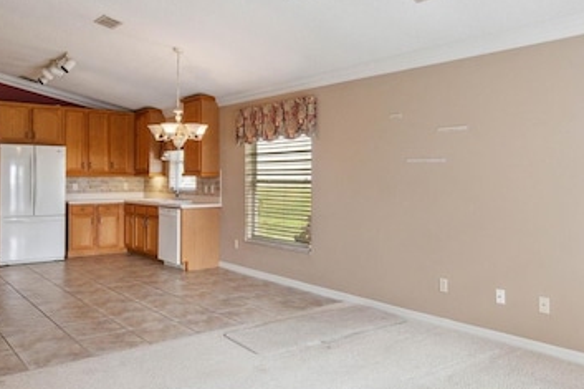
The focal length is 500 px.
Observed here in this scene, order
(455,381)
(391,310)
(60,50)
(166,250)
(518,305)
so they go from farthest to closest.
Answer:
(166,250) > (60,50) > (391,310) > (518,305) > (455,381)

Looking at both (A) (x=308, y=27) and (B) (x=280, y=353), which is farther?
(A) (x=308, y=27)

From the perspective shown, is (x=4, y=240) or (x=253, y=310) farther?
(x=4, y=240)

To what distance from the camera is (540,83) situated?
12.4 feet

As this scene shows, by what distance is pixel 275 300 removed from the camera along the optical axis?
17.1 feet

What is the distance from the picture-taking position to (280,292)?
5.62 metres

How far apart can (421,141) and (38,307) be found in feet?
13.0

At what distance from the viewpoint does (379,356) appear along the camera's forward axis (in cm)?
359

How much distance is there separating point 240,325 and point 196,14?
8.95 feet

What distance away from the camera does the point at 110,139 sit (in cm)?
841

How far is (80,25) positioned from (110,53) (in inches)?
30.3

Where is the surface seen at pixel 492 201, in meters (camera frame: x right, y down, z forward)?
(1.59, 0.06, 4.06)

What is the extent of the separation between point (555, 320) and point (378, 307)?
1.62m

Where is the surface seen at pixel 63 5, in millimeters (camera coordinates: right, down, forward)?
(-2105, -1728, 4534)

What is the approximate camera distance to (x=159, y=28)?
4.77m

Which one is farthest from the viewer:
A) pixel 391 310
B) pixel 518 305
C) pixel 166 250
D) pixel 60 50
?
pixel 166 250

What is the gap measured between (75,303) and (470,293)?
3.74 meters

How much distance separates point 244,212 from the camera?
6.67 meters

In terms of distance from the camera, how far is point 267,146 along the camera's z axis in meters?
6.42

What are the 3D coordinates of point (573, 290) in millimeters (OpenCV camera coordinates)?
(1987, 686, 3614)

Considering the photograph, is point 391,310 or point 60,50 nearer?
point 391,310

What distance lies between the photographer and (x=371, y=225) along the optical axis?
499cm

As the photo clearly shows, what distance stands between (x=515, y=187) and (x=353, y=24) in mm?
1835
